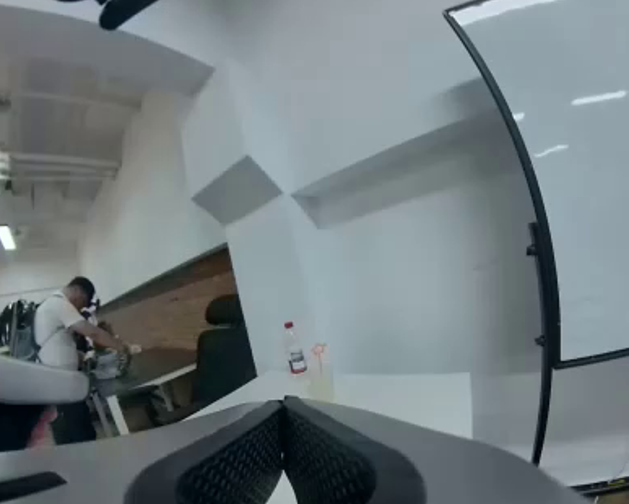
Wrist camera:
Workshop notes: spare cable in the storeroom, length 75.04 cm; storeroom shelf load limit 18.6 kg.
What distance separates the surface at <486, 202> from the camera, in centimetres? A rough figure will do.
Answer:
Judging by eye, the surface at <486, 202> is 73 cm from the camera.
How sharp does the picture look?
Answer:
Rather soft, with blurry background details
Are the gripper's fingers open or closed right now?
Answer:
The gripper looks closed, with its two fingers meeting in the middle.
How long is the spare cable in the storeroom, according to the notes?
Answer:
The spare cable is 75.04 cm long.
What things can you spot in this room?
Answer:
Bottle, whiteboard, black chair, tables, a person, gripper fingers
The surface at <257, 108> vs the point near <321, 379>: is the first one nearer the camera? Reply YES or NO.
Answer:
NO.
